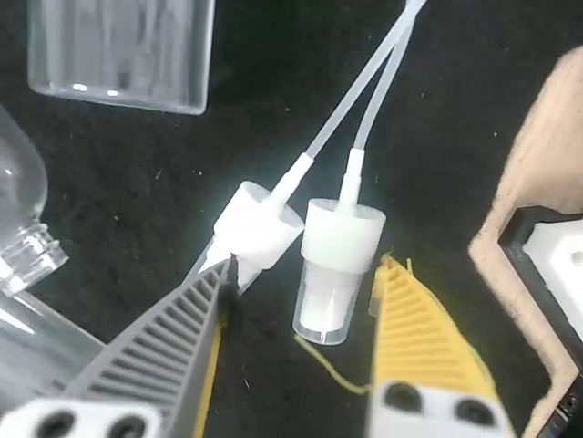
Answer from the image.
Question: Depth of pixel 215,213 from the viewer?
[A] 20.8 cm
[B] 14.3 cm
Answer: B

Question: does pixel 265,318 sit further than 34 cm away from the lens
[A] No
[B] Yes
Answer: A

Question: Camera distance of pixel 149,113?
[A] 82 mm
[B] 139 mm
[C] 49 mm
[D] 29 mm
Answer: B

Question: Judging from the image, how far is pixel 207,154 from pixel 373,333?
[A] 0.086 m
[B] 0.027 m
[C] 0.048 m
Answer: A

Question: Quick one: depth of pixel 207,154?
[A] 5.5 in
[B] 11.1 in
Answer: A

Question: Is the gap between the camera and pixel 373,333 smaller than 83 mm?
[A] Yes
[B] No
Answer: B

